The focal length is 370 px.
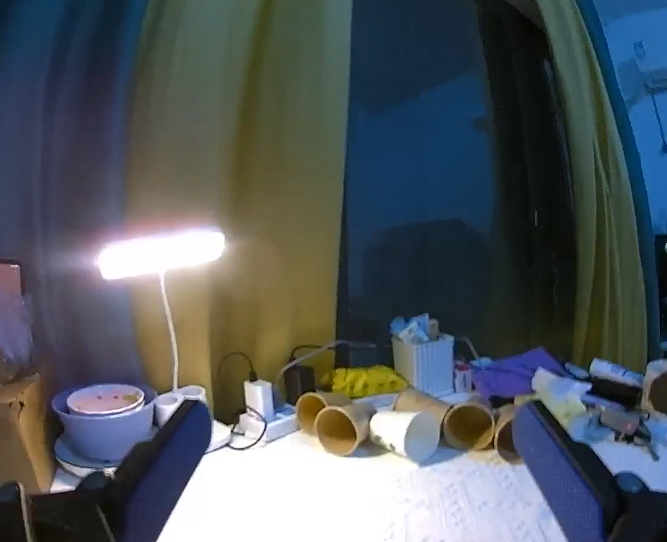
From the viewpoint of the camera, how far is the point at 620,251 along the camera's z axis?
103.1 cm

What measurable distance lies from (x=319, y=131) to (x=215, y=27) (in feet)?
0.992

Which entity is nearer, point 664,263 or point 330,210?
point 330,210

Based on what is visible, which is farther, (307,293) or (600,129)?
(600,129)

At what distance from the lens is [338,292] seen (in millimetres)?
707

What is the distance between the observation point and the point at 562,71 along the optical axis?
1.119 metres

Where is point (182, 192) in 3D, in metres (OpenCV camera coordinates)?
(-0.245, -0.131, 0.554)

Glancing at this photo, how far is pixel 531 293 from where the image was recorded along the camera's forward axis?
4.372 ft

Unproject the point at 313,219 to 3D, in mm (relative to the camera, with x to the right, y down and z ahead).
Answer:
(-38, -96, 680)

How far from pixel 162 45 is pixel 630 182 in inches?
61.27

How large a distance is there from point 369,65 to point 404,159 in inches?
13.64

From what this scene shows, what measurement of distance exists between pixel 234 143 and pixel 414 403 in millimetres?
533

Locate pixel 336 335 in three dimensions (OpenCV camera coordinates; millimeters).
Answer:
(5, 124, 704)

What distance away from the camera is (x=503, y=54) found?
1.384 m

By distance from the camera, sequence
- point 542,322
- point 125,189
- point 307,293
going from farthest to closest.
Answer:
point 542,322 > point 307,293 > point 125,189

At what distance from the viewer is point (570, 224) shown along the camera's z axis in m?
1.298

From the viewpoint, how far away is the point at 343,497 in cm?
39.2

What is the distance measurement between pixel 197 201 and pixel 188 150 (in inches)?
3.55

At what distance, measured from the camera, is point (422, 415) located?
1.558 ft

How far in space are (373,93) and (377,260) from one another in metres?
0.539

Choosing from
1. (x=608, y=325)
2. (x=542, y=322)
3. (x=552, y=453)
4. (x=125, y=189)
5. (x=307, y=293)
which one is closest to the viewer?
(x=552, y=453)

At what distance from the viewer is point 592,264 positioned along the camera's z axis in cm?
104.2

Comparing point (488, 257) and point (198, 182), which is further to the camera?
point (488, 257)
